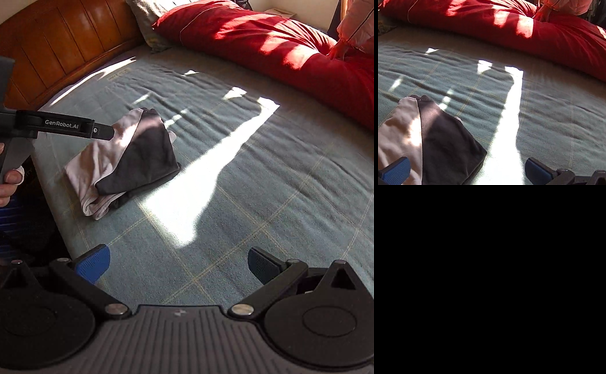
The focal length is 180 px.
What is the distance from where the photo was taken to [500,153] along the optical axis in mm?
386

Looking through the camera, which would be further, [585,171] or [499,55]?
[499,55]

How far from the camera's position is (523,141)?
1.377ft

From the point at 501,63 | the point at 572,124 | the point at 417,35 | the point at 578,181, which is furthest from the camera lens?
the point at 417,35

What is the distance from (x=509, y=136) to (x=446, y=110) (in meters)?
0.18

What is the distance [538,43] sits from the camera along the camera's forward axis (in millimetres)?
672

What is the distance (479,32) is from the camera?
2.335ft

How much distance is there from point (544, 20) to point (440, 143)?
0.84 meters

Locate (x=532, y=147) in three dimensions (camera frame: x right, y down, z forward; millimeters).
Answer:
(104, 132, 412)

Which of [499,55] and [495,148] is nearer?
[495,148]

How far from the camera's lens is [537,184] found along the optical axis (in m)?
0.11

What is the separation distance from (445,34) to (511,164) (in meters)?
0.64

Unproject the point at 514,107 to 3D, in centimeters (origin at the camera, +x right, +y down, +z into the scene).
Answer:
(6.3, 4.3, 49.9)

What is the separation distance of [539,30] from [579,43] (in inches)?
7.07

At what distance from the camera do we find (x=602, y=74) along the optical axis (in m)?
0.66

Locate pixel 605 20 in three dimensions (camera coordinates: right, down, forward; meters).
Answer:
(1.011, -0.657, 1.217)

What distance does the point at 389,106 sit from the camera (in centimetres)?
42.4

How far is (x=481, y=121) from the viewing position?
447 millimetres

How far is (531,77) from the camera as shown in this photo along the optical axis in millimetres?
617

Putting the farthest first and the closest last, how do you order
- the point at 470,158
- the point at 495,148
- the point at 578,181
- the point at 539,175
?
the point at 495,148
the point at 470,158
the point at 539,175
the point at 578,181

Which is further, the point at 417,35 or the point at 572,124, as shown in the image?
the point at 417,35

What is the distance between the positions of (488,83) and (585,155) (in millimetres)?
364

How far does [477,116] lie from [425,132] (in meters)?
0.15
